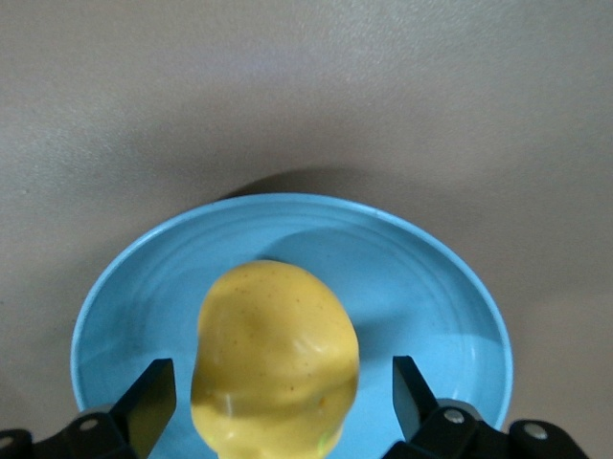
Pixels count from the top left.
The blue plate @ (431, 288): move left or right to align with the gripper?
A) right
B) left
B)

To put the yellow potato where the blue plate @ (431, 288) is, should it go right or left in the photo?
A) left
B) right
B)

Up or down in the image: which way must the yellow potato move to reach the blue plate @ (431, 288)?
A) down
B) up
B)

